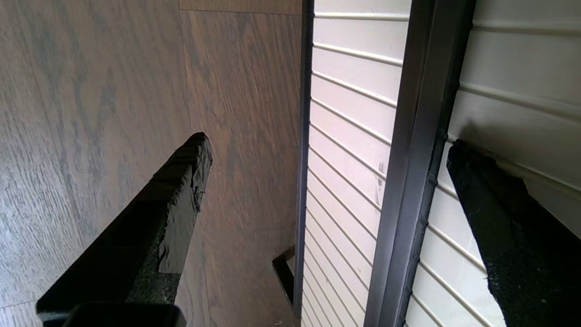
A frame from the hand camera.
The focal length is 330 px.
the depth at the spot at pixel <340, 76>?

21.5 centimetres.

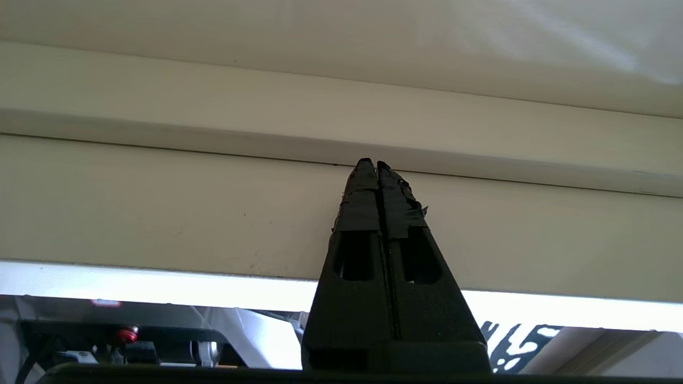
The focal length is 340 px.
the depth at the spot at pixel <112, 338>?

46.5 centimetres.

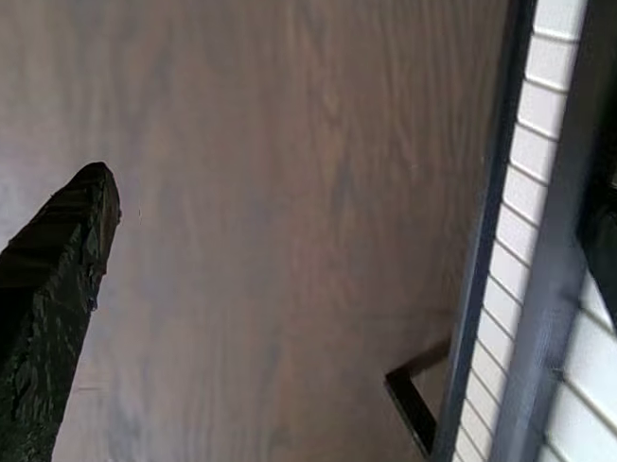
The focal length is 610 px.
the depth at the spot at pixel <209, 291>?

43.4 centimetres.

